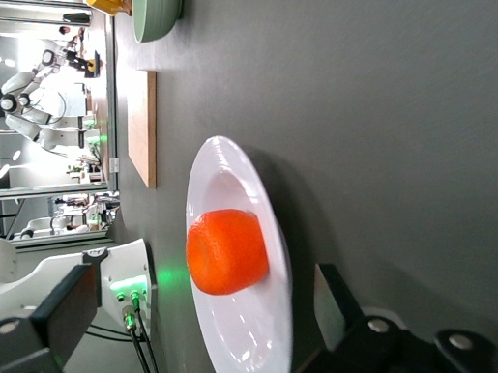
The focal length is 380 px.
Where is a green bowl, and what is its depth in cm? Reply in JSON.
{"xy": [156, 8], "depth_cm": 50.0}
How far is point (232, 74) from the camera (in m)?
0.37
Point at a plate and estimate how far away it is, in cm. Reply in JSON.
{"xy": [246, 324], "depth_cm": 32.2}
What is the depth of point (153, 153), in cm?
75.8
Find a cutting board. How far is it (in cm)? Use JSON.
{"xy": [140, 80], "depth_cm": 80.8}
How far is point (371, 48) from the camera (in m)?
0.20
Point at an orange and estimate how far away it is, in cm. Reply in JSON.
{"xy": [224, 248], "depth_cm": 27.6}
